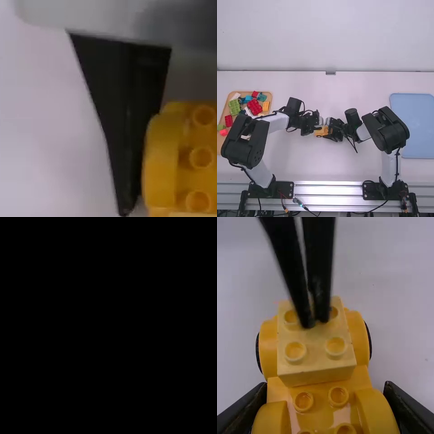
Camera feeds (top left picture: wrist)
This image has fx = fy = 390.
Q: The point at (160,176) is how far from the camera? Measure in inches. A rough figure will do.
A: 5 inches.
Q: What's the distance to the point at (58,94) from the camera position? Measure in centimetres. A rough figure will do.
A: 18 centimetres.
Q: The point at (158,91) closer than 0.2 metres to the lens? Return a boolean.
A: True
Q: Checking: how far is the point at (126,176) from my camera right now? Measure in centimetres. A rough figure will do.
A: 13 centimetres.
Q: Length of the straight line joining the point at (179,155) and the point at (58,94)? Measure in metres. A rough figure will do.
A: 0.07 metres.
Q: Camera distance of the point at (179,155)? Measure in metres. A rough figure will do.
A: 0.12 metres.
